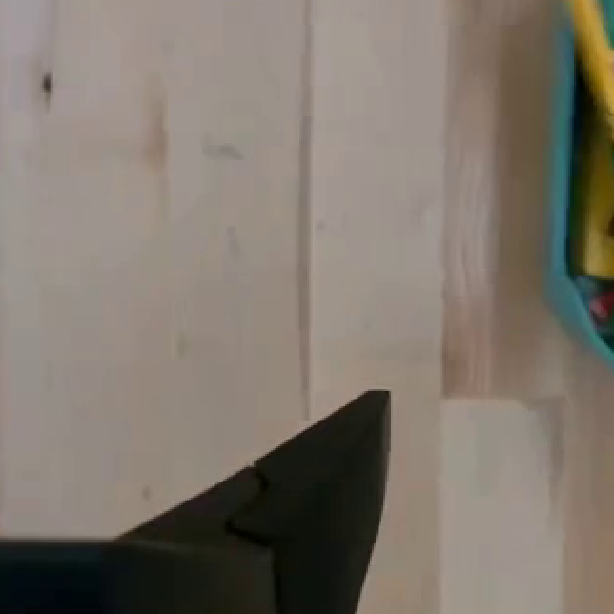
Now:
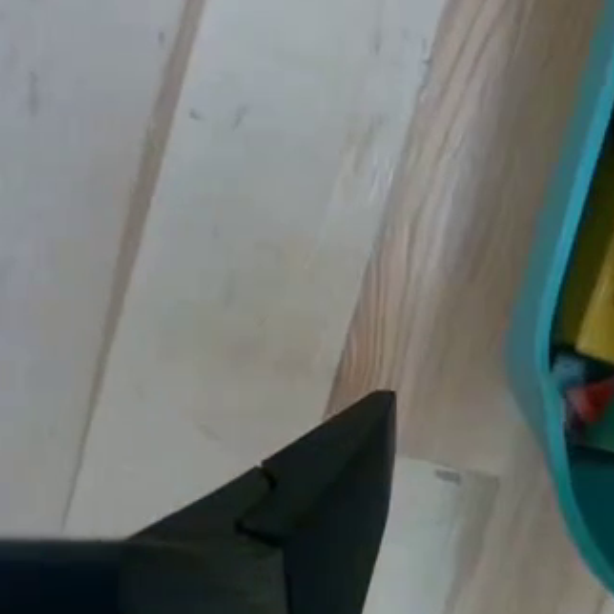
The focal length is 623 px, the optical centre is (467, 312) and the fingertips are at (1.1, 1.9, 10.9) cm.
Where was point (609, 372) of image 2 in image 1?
[611, 286]
